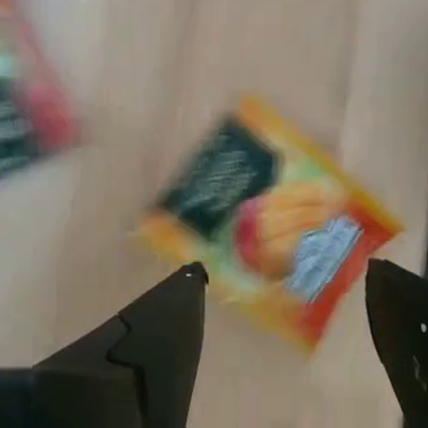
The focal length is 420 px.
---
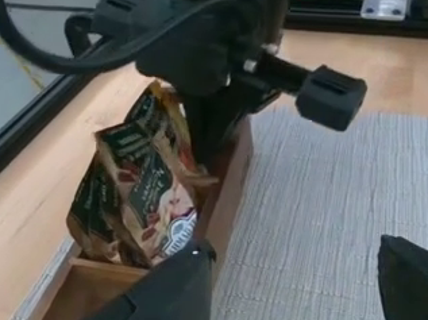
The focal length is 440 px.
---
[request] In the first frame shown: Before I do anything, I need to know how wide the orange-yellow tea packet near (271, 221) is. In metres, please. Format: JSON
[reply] {"answer_m": 0.073}
